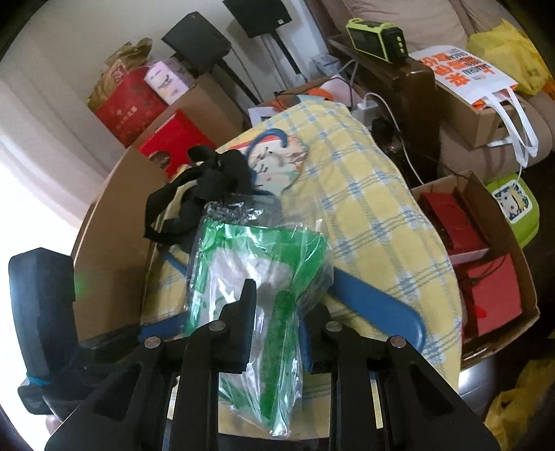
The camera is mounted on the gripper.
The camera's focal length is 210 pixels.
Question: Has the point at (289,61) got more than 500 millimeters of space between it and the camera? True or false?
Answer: true

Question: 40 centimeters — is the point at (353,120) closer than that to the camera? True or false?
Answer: true

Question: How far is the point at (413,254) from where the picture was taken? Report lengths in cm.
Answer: 12.3 centimeters from the camera.

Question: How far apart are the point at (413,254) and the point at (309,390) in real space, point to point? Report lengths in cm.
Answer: Looks like 11.7 centimeters.

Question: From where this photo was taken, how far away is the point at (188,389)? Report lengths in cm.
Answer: It's about 4.4 centimeters away.

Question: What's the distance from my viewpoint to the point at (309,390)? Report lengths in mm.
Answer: Close to 112 millimeters.

